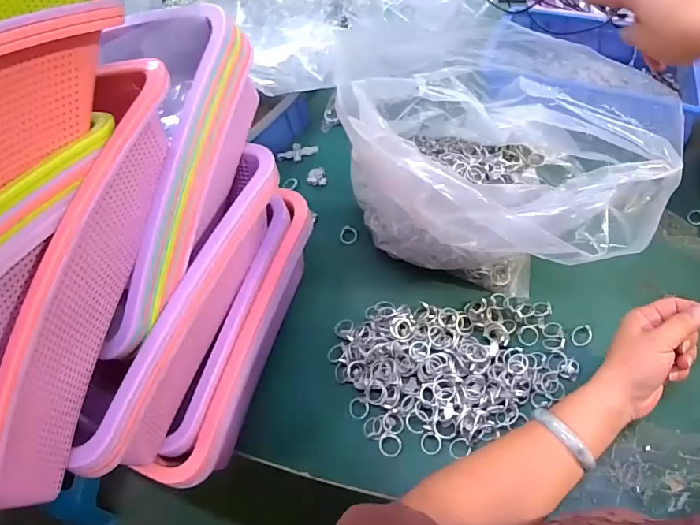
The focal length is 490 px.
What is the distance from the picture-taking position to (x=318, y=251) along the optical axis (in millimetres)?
549

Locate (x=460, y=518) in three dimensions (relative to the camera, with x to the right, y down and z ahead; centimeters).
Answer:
(7.1, 18.2, 30.3)

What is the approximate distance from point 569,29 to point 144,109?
0.625m

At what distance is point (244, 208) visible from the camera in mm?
359

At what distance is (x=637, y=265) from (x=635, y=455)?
0.207 meters

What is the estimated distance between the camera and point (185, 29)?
1.042ft

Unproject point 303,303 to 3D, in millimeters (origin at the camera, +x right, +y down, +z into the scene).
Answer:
(-50, 43, 512)

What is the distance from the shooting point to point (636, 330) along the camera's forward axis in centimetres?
32.1

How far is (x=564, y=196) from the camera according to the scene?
1.086 feet

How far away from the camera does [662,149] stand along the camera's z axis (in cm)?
32.7

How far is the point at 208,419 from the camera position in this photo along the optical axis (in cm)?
36.1

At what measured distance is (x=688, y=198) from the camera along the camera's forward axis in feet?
1.511

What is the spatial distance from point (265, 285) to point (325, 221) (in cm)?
17.6

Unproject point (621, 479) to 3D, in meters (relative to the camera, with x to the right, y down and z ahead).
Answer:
(0.220, 0.188, 0.331)

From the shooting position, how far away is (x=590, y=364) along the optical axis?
394 millimetres

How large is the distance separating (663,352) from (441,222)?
0.196 m
